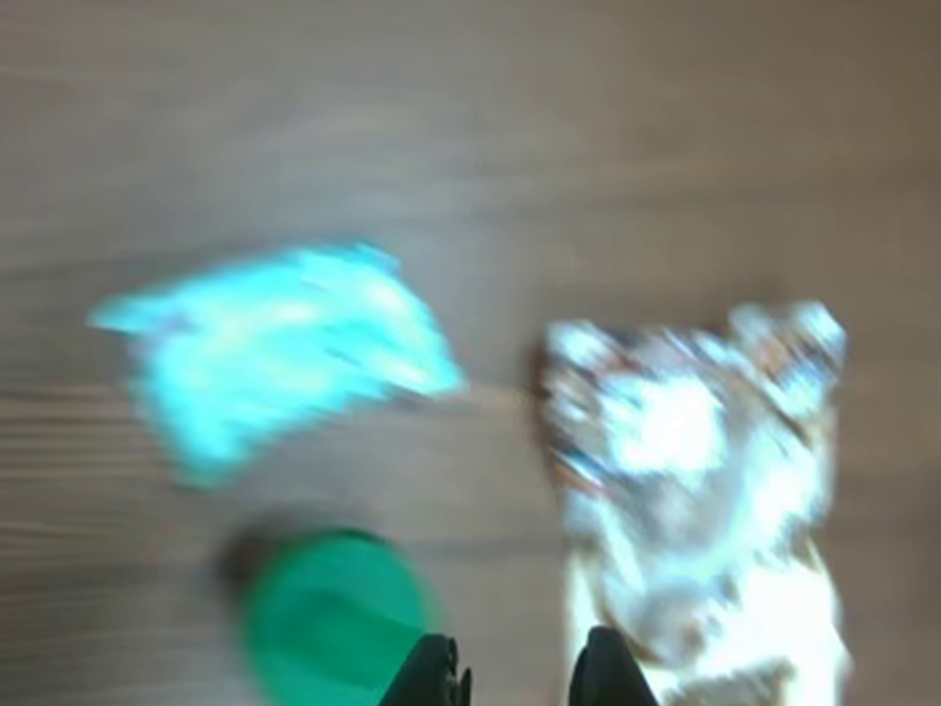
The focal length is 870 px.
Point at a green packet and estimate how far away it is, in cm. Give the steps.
Pixel: (290, 335)
Edges: (240, 260), (306, 423)
Apparent span = √((306 - 240)² + (423 - 260)²) = 176 px
True span ≈ 7.0 cm
Depth = focal length × true span / apparent span = 870 × 7.0 / 176 = 34.6 cm
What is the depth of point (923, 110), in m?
0.48
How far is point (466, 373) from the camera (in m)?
0.40
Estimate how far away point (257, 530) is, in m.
0.37
